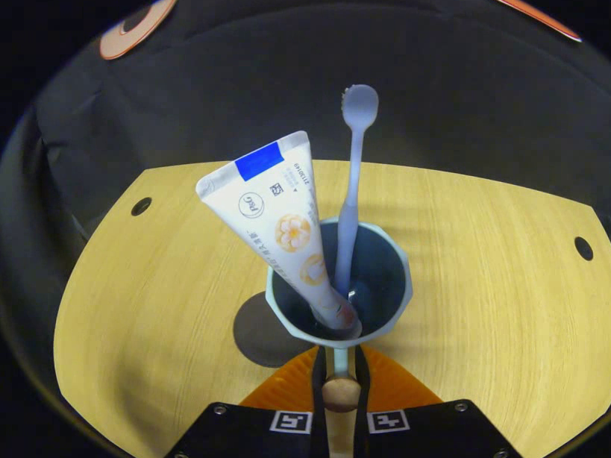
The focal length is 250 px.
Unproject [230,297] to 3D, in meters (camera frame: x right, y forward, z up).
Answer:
(-0.070, 0.213, -0.069)

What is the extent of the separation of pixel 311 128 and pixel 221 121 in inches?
5.80

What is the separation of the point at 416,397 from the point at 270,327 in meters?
0.141

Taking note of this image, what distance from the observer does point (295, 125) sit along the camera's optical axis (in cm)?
33.0

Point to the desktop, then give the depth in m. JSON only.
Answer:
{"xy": [491, 284], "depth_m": 0.177}

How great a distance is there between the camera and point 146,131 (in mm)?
381

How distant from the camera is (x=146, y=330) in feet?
0.641

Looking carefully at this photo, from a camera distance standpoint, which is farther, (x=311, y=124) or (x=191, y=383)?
(x=311, y=124)

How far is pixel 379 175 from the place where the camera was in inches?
12.28

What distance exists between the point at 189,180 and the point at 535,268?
1.629 feet

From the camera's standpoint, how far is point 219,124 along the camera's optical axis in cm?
35.1

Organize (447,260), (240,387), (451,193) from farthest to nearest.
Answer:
(451,193), (447,260), (240,387)

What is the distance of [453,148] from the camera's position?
29.0 cm

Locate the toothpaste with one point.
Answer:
[278, 221]

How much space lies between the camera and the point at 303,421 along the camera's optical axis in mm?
53

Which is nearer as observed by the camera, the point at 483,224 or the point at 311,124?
the point at 483,224

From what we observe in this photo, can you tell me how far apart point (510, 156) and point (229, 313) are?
1.434 feet

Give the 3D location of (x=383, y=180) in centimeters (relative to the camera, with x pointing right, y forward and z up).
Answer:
(9.8, 30.2, 7.3)

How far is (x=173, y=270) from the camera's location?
244 millimetres
